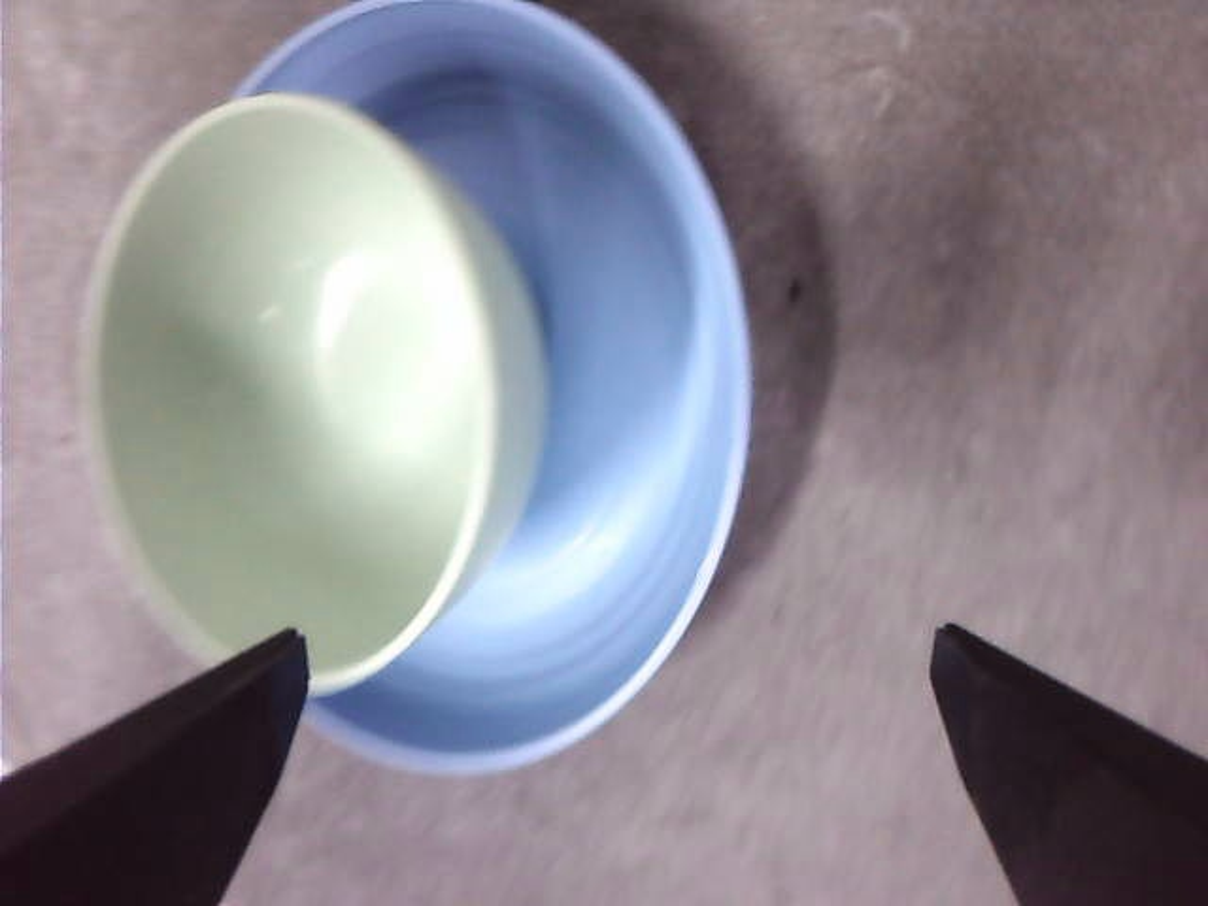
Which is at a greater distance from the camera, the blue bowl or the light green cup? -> light green cup
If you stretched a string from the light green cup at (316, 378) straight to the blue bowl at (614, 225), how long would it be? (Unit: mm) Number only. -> 108
